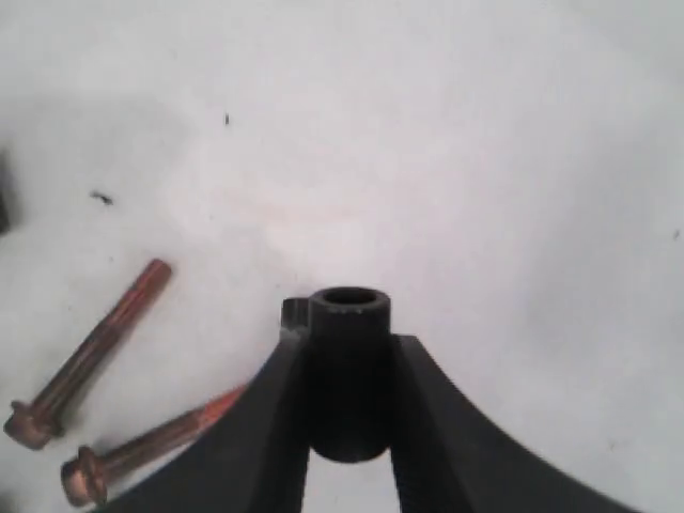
- I want to know how far the white cloth located at (480, 159) is from the camera.
a: 0.781 m
b: 0.404 m
c: 0.209 m
- c
- From this vantage point, how far off is point (656, 394)?
a: 0.205 m
b: 0.443 m
- a
- Work out how far point (2, 25) is from the camera's viewpoint.
a: 0.188 m
b: 0.134 m
- a
- The black sleeve located at (351, 385) is how far from the camera?
a: 0.022 m
b: 0.048 m
c: 0.104 m
- c
- Could you estimate how far point (309, 34) is from the camera?
a: 0.205 m
b: 0.103 m
c: 0.051 m
- a
